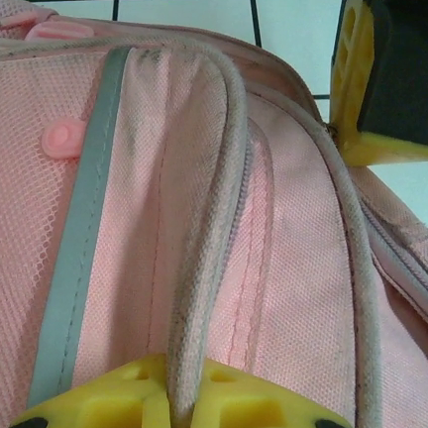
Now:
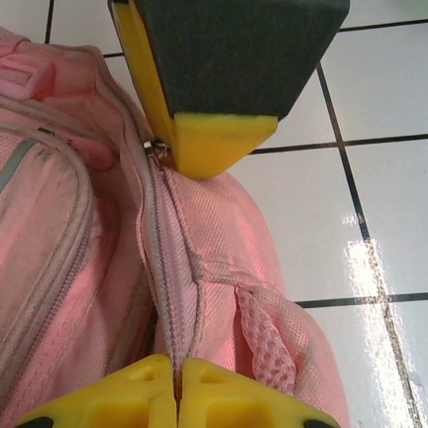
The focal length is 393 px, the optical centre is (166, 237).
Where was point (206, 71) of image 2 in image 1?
moved
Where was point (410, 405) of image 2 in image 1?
out of view
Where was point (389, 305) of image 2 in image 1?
out of view
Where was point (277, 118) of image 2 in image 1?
moved
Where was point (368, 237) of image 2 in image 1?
out of view
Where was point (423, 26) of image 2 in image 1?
out of view
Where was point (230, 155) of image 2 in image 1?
moved
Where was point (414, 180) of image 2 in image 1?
out of view
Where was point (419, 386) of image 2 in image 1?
out of view
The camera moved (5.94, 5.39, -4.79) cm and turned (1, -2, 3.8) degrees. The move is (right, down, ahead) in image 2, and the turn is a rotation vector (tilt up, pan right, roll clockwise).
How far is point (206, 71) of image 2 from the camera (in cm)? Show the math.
Same point in image 1: it moved, so can't triangulate
Estimated depth ≈ 10.2 cm
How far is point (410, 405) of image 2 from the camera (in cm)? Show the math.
Same point in image 1: out of view, so can't triangulate
Estimated depth ≈ 18.3 cm
